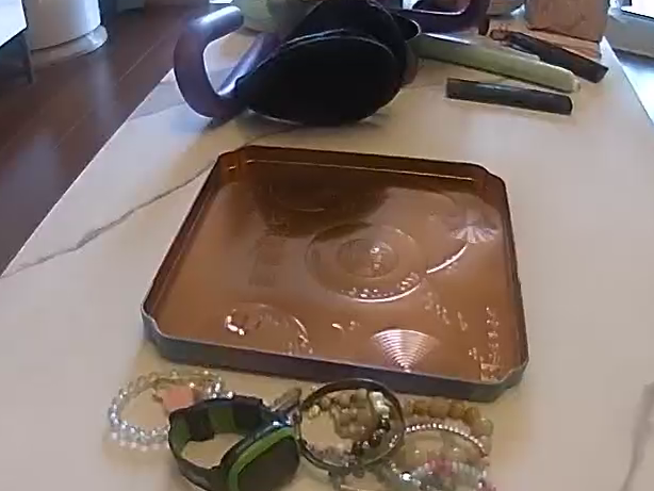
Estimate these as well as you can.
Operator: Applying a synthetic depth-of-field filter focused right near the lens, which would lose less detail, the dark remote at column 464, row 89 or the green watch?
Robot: The green watch
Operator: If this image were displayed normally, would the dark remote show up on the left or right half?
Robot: Right
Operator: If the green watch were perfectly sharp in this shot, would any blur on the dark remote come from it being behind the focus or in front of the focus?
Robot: Behind the focus
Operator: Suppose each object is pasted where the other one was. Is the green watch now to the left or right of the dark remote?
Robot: Right
